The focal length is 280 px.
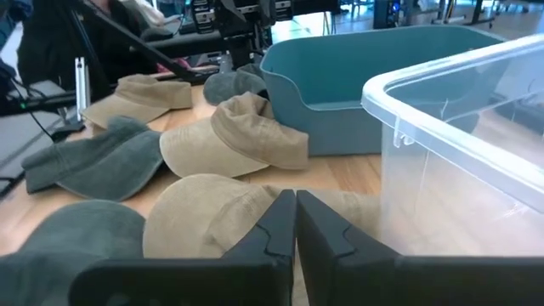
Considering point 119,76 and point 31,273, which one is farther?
point 119,76

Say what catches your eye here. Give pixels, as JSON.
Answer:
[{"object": "clear bin", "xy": [459, 144]}]

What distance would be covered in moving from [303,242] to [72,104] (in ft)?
2.659

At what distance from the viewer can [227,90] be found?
548 mm

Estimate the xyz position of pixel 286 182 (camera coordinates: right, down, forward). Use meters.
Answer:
(0.019, 0.033, 0.333)

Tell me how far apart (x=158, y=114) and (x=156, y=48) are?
21.16 inches

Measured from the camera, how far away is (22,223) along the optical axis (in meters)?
0.331

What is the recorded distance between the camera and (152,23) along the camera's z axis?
103.1 cm

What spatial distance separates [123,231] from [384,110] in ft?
0.817

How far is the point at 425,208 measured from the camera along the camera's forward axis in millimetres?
178

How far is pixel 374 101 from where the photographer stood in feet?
0.539

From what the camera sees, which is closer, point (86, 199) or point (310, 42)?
point (86, 199)

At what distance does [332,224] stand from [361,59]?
437 mm

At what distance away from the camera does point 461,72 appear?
19.0 cm

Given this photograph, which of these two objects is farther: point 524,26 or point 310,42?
point 524,26

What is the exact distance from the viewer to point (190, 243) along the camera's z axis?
22.4 centimetres

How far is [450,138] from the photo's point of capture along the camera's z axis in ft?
0.416

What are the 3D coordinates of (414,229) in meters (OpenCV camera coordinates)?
(0.102, 0.054, 0.195)
